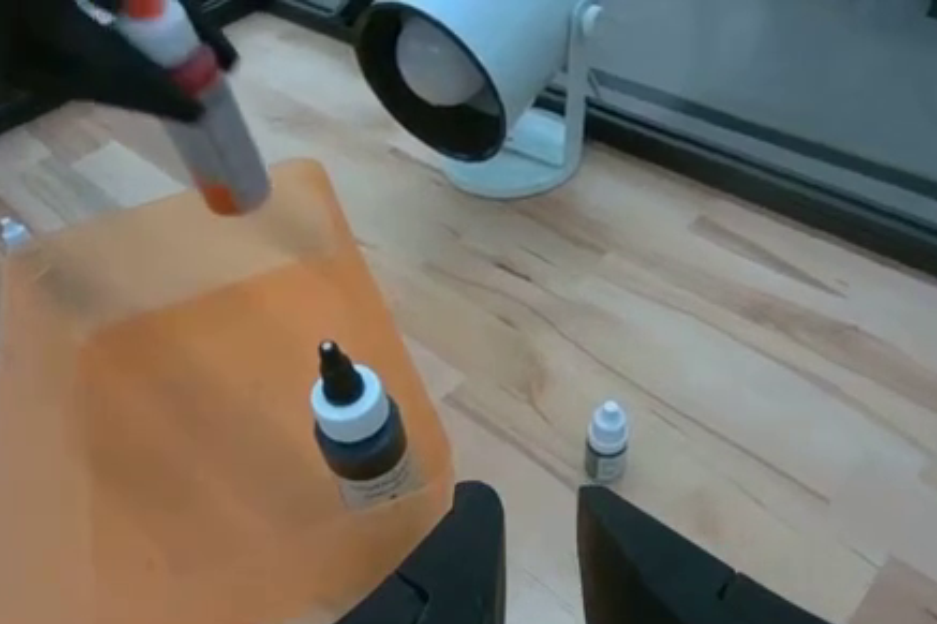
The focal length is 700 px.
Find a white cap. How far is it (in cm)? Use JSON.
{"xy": [350, 421], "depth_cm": 25.7}
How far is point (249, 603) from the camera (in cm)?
30.0
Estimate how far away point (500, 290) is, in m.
0.433
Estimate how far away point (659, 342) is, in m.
0.395
